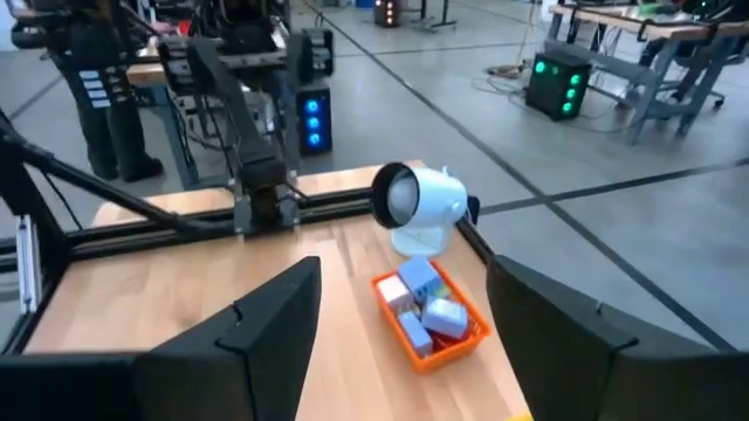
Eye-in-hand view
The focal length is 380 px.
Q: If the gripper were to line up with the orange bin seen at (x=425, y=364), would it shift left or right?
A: Right, that's it.
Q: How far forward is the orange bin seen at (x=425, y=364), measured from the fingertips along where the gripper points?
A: 0.285m more.
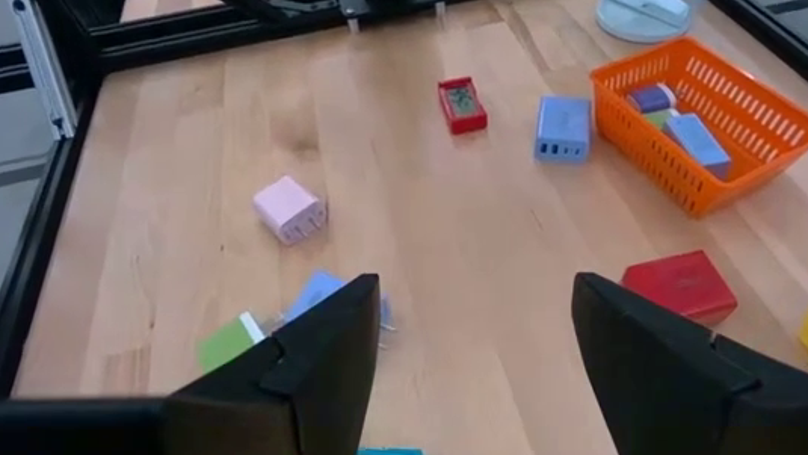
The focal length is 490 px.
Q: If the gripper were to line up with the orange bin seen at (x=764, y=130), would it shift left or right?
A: Right, that's it.
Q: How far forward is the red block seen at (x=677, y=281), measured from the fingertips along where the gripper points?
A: 0.192m more.
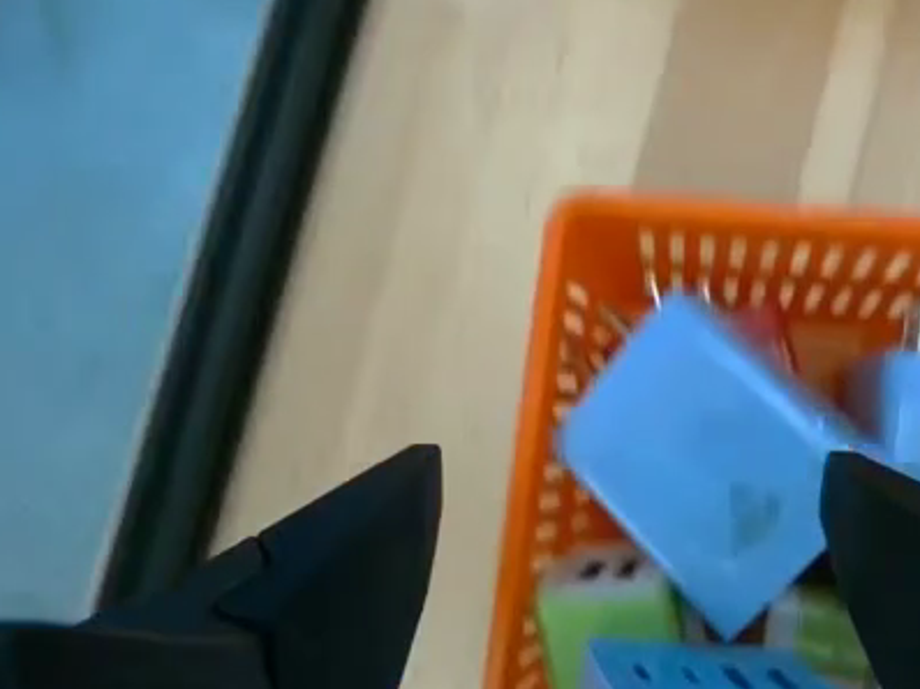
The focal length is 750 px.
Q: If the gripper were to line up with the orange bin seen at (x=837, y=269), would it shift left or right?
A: Right, that's it.
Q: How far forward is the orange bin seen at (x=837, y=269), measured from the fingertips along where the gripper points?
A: 0.070m more.
